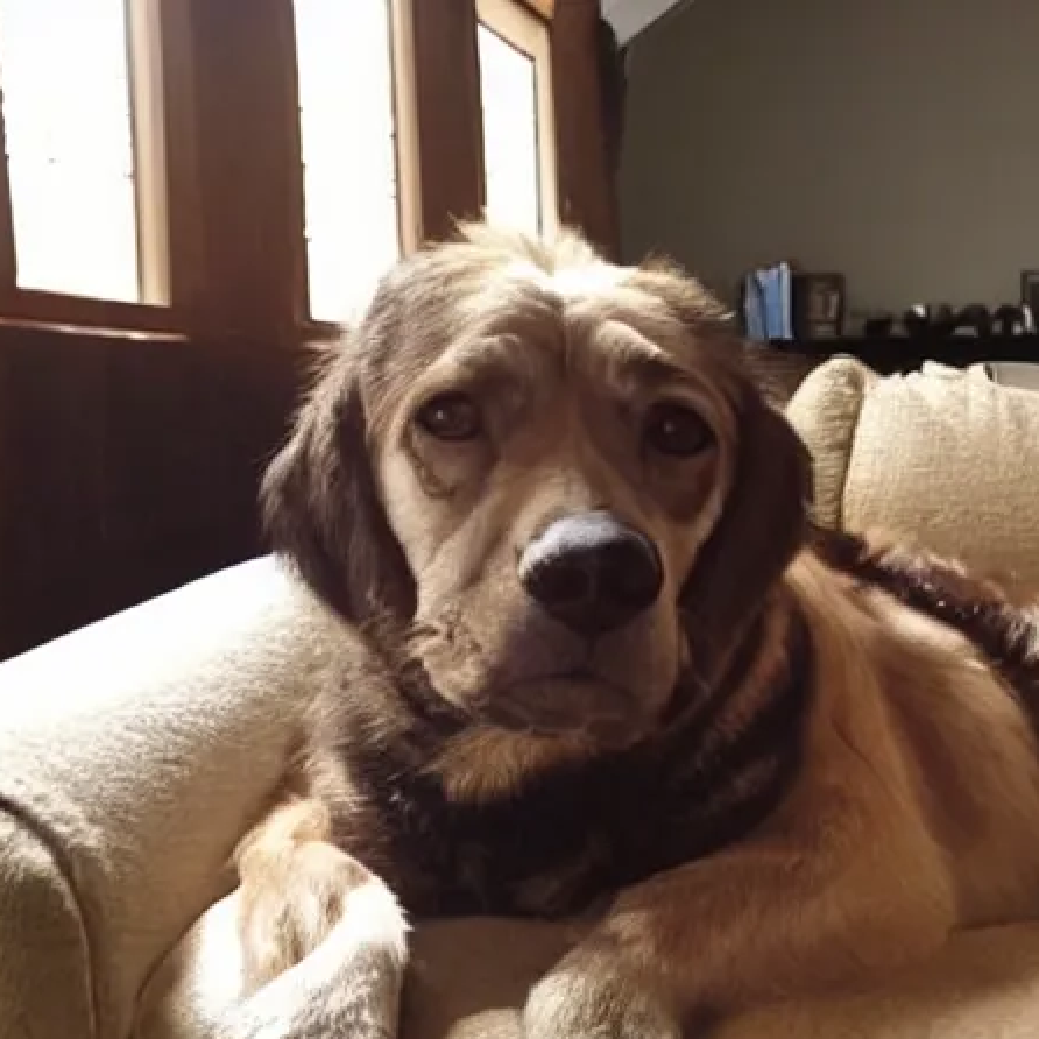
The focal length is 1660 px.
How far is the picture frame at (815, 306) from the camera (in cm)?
567.6
